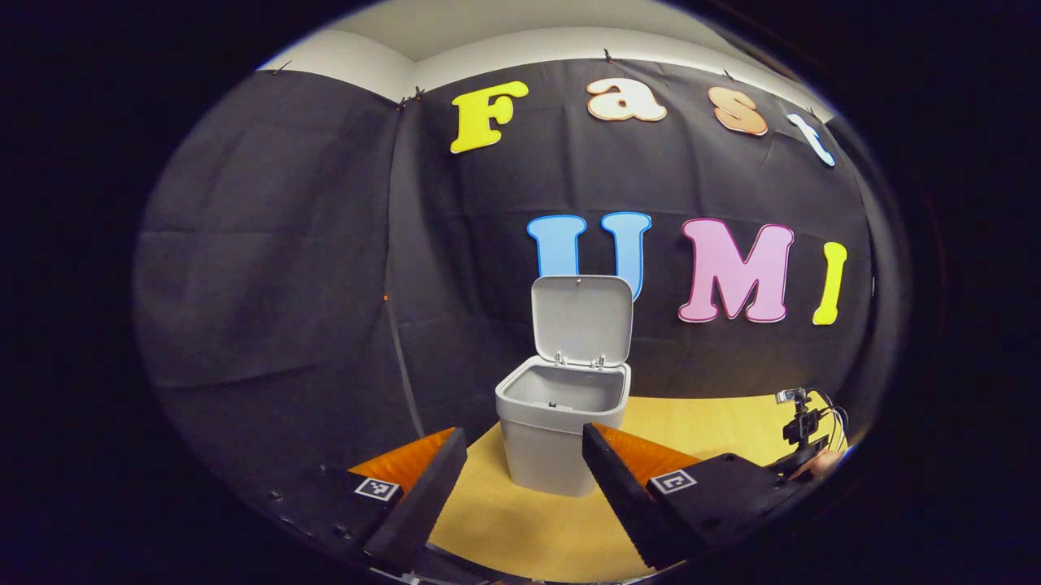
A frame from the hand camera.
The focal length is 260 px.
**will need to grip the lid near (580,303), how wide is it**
around 7.8 in

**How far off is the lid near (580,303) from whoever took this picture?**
around 18.9 in

